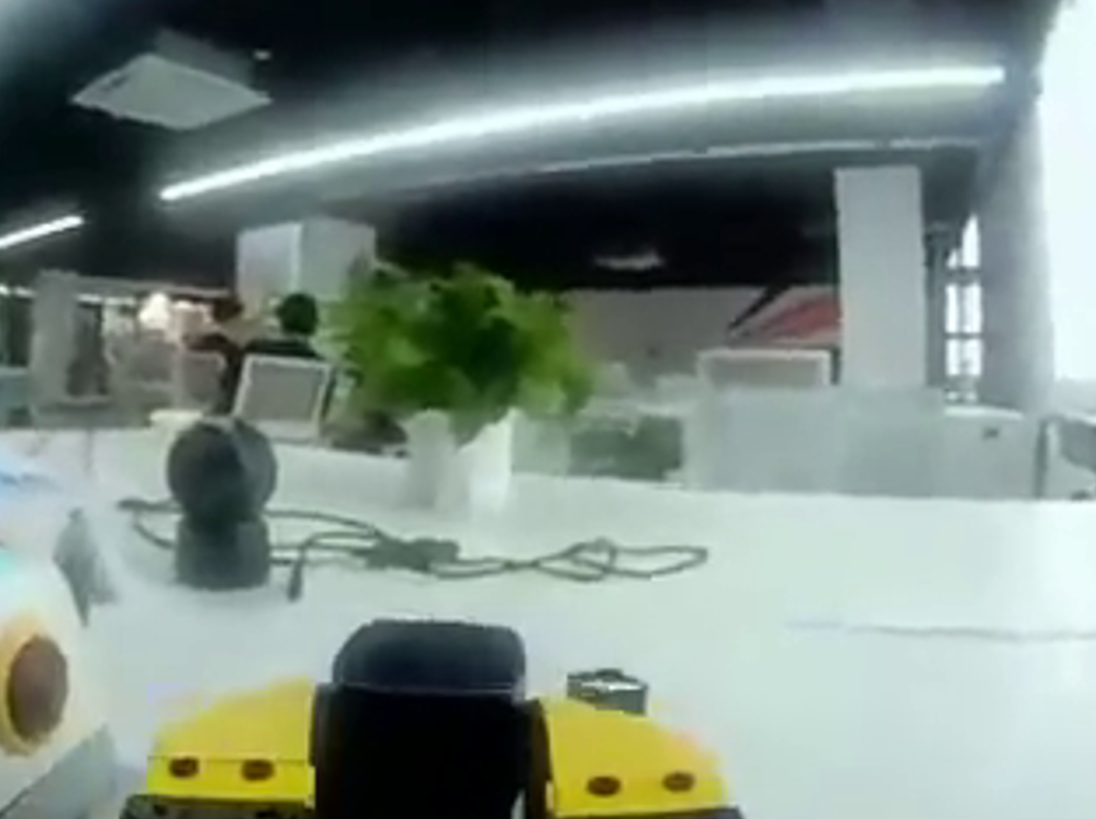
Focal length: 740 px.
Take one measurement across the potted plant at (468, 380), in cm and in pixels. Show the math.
True span ≈ 29.9 cm
Opposite edges: (430, 277), (510, 490)
Span in the image = √((510 - 430)² + (490 - 277)²) = 228 px
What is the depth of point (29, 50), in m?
3.186
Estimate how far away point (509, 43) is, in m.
3.500
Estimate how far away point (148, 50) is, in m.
3.280
